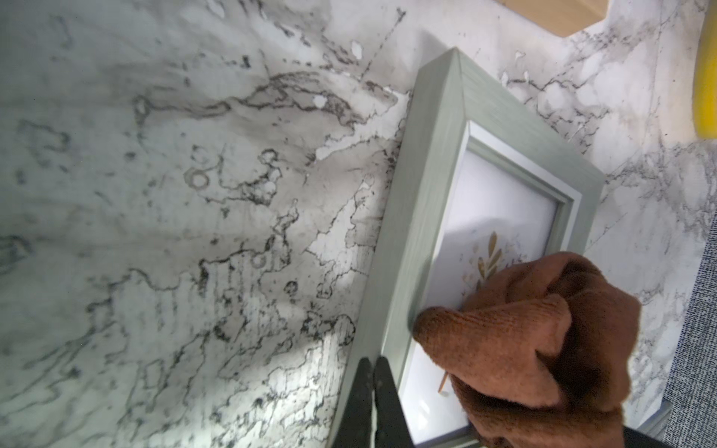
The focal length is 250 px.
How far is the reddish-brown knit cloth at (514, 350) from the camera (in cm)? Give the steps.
True span ~ 8.2 cm
Edges: (424, 350), (631, 350)
Apparent span = 631 - 424 = 207 px
Distance = focal length * true span / apparent span = 250 * 8.2 / 207 = 9.9 cm
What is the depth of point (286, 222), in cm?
8.5
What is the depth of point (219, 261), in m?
0.078
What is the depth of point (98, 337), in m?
0.068
